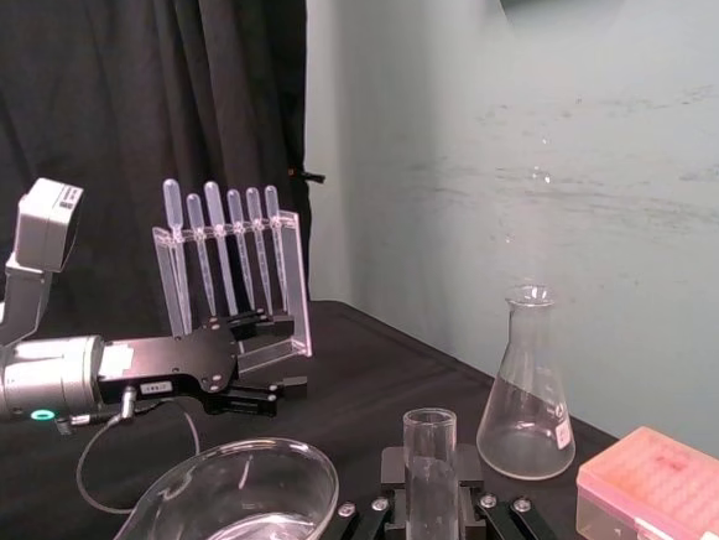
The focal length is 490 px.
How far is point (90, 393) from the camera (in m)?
0.346
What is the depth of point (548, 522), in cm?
36.2
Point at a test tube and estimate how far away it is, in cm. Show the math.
Location: (438, 508)
Edge pixels: (406, 484), (458, 483)
Apparent size = sqrt((458 - 406)^2 + (484 - 483)^2) = 52 px
True size ≈ 1.6 cm
Depth = focal length * true size / apparent size = 490 * 1.6 / 52 = 15.1 cm
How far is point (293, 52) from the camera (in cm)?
113.1
